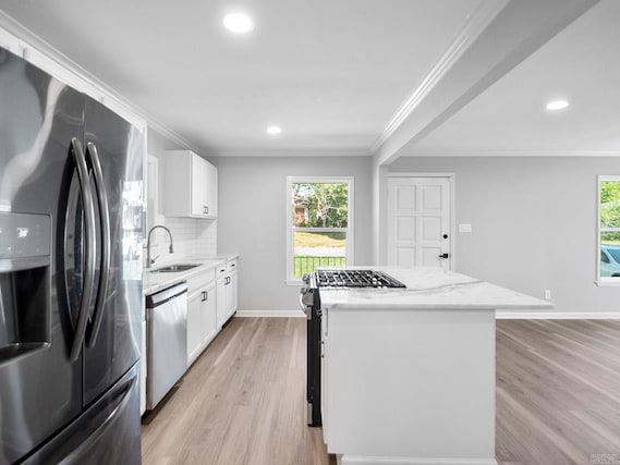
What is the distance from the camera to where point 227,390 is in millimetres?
2773

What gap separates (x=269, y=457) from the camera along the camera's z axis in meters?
1.97

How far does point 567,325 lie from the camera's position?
4.93 metres

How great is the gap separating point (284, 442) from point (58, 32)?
2.72m

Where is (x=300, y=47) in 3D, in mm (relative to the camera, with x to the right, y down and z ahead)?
(-63, -1140, 2173)

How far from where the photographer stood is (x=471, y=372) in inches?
71.2

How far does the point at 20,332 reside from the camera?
84 cm

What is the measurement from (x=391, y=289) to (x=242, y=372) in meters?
1.74

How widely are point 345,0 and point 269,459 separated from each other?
8.01 ft

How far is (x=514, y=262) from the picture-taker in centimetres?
527

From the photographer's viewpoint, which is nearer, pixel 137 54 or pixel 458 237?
pixel 137 54

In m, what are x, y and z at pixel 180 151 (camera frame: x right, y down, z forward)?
(-1.50, -0.93, 4.03)

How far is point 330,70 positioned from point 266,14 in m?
0.75

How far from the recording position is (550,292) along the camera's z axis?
5.28 m

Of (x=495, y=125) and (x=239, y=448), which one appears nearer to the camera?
(x=239, y=448)

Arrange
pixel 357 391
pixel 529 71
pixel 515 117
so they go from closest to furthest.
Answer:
pixel 357 391
pixel 529 71
pixel 515 117

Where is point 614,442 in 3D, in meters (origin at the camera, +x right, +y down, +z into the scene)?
(1.81, 1.25, 2.18)

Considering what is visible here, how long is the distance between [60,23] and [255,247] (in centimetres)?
364

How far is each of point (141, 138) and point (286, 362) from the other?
8.40ft

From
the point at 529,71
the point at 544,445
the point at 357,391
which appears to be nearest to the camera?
the point at 357,391

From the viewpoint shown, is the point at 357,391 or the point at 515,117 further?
the point at 515,117

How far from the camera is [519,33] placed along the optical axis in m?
1.59

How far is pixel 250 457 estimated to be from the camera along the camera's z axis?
1.96m
